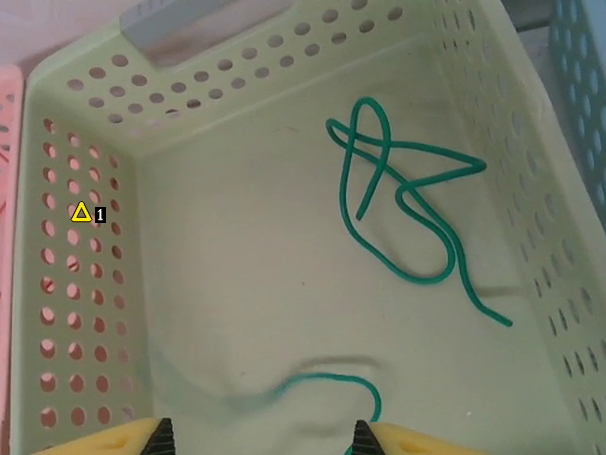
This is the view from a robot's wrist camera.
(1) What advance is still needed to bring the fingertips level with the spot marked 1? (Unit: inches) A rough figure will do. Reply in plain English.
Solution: In the pointing direction, the distance still to close between the jaws and the spot marked 1 is 7 inches.
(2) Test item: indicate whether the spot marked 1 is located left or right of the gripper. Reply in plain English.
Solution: To reach the spot marked 1, the hand has to go left.
